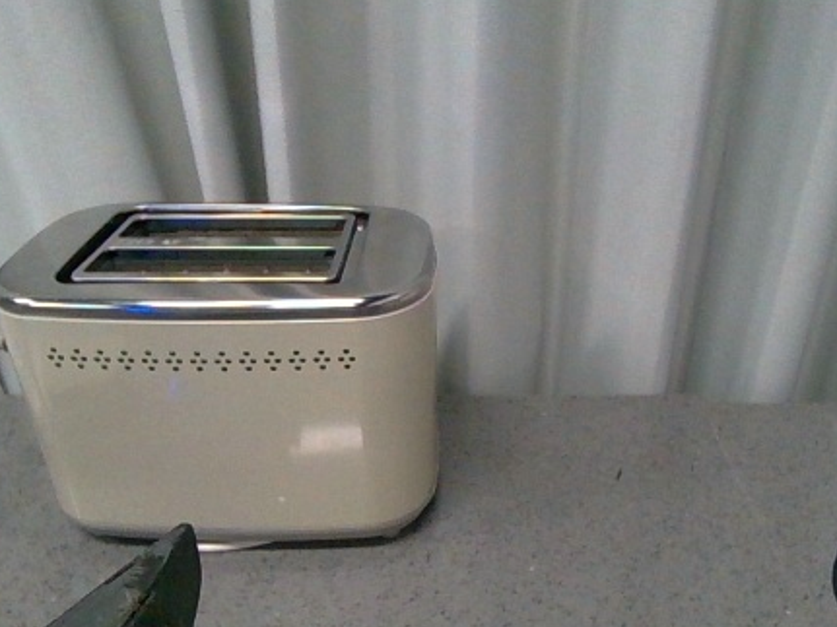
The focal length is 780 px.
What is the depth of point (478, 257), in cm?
61.3
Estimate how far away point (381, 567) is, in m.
0.486
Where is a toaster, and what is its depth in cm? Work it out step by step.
Position in the image: (234, 373)
Edge pixels: (18, 376), (435, 376)
Apparent size = 435 - 18 = 417 px
True size ≈ 23.7 cm
Distance from the camera = focal length × true size / apparent size = 780 × 23.7 / 417 = 44.3 cm
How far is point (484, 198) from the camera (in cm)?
58.7
